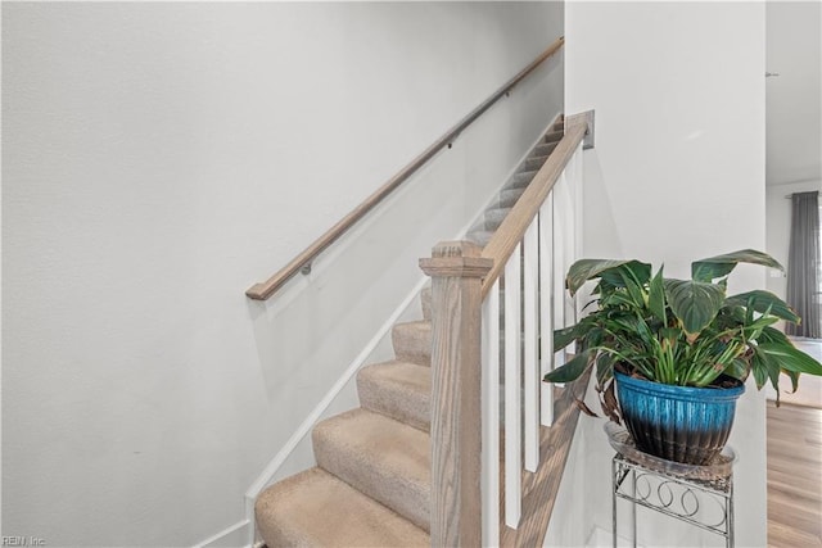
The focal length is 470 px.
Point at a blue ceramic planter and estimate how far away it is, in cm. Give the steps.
Position in the image: (677, 417)
Opposite edges: (619, 407), (730, 428)
Size in the image = √((730 - 619)² + (428 - 407)²) = 113 px
Actual size ≈ 27.4 cm
Depth = focal length × actual size / size in the image = 470 × 27.4 / 113 = 114.0 cm
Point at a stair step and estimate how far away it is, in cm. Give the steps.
Position in the image: (379, 461)
Opposite edges: (323, 421), (430, 498)
Size in the image = √((430 - 323)² + (498 - 421)²) = 132 px
Actual size ≈ 47.5 cm
Depth = focal length × actual size / size in the image = 470 × 47.5 / 132 = 169.1 cm
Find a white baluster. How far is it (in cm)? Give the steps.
Position in the image: (513, 393)
Opposite edges: (513, 526), (518, 244)
Size in the image = √((518 - 513)² + (526 - 244)²) = 282 px
Actual size ≈ 71.7 cm
Depth = focal length × actual size / size in the image = 470 × 71.7 / 282 = 119.5 cm
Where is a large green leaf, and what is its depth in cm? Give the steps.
Position in the image: (730, 263)
Opposite edges: (691, 271), (772, 257)
Size in the image = √((772 - 691)² + (271 - 257)²) = 82 px
Actual size ≈ 21.0 cm
Depth = focal length × actual size / size in the image = 470 × 21.0 / 82 = 120.4 cm
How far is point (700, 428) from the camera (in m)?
1.116
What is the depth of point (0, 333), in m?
1.249
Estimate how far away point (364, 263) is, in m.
2.177
